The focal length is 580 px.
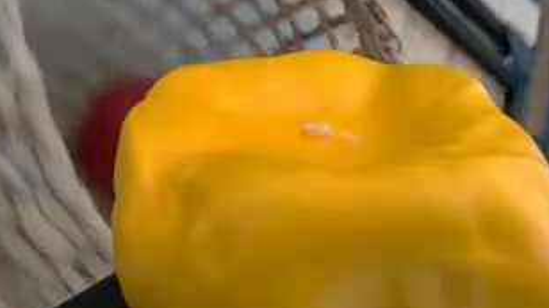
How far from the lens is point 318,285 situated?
2.82 inches

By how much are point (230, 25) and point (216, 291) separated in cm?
34.4

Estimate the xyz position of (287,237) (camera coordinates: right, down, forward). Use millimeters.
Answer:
(2, 10, 71)

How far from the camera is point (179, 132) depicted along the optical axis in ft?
0.29

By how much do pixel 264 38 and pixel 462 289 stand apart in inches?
12.98

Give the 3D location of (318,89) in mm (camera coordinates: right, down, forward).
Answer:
(8, -11, 100)

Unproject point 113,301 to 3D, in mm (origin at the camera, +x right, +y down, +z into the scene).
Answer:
(-23, 21, 82)

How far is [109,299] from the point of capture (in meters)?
0.08

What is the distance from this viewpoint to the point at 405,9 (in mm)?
654

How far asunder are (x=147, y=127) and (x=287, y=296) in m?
0.03

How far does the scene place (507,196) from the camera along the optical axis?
0.07 m

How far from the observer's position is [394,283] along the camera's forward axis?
73 mm

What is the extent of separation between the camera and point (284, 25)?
0.37 meters

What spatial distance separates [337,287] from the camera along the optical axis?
7.2cm

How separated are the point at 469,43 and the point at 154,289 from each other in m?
0.68

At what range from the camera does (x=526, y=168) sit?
0.08 m

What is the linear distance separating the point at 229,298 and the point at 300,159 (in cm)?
2.2

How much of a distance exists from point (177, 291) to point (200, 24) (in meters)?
0.36
